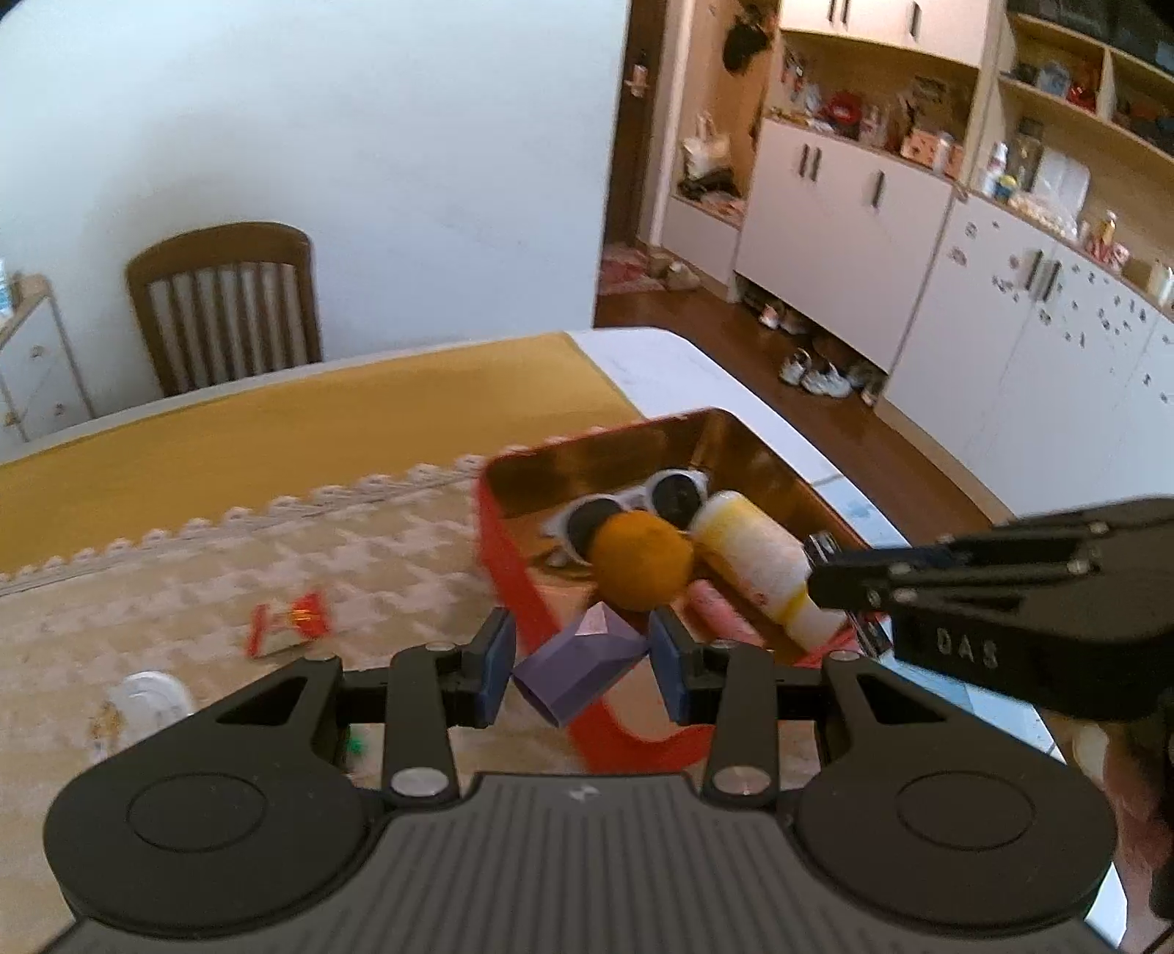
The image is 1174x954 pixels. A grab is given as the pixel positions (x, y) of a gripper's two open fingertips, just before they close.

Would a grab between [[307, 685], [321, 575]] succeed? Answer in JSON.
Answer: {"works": true}

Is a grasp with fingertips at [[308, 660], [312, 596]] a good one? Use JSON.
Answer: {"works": true}

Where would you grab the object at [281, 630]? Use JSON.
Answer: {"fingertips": [[289, 669], [315, 588]]}

